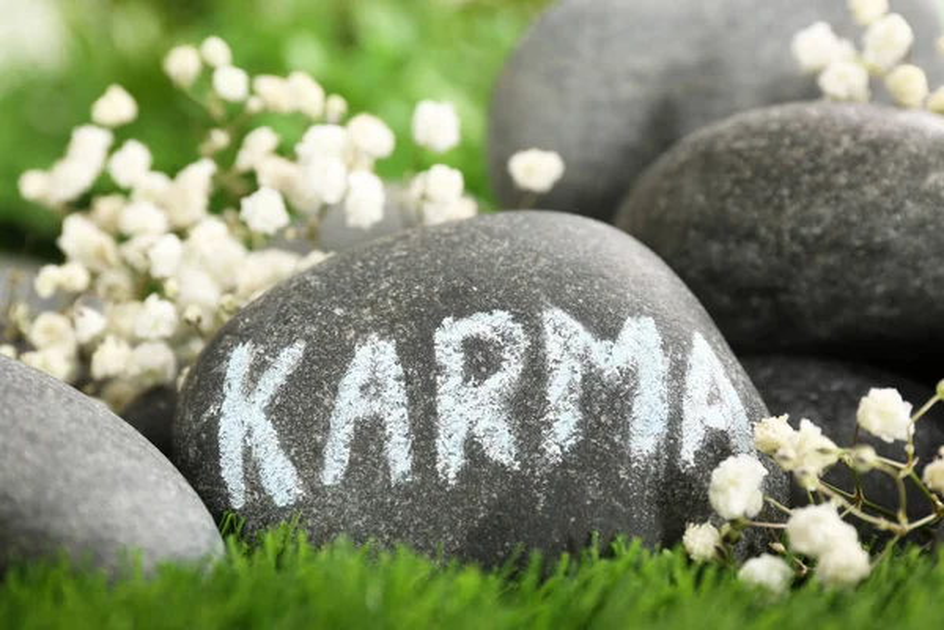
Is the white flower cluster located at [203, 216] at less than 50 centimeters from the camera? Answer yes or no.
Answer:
Yes.
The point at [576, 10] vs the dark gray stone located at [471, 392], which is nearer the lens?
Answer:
The dark gray stone located at [471, 392].
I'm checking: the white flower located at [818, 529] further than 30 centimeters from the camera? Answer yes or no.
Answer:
No.
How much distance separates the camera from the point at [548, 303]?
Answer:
24.4 centimeters.
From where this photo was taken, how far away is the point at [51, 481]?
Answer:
21.4 centimeters.
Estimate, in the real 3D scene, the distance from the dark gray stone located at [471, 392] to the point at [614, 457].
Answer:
2.1 centimeters.
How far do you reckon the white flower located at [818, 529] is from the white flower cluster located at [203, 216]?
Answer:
13.6 centimeters.
